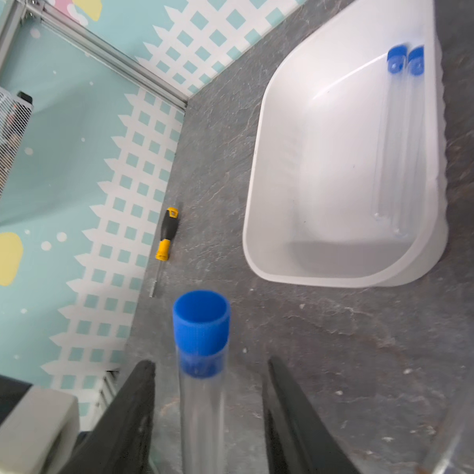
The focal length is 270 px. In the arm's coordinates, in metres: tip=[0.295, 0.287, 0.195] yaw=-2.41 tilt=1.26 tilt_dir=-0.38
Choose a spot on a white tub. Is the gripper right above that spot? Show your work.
White tub: at (283, 164)
Where the gripper would land: (418, 397)
Gap right in the image ≈ -0.048 m
Gap up in the image ≈ 0.227 m
Image right, in the arm's axes = (cos(yaw), sin(yaw)) = (cos(-2.41), sin(-2.41)) = (-0.744, -0.668)
Image up, in the arm's axes = (-sin(yaw), cos(yaw)) = (0.668, -0.744)
Move = gap right × image right + gap up × image up = -0.048 × (-0.744, -0.668) + 0.227 × (0.668, -0.744) = (0.187, -0.137) m
Target = tip + move = (0.295, 0.287) + (0.187, -0.137) = (0.482, 0.150) m
Distance to move = √(0.187² + (-0.137)²) = 0.232 m
Lined up (within 0.02 m)? 0.232 ≥ 0.02, so no
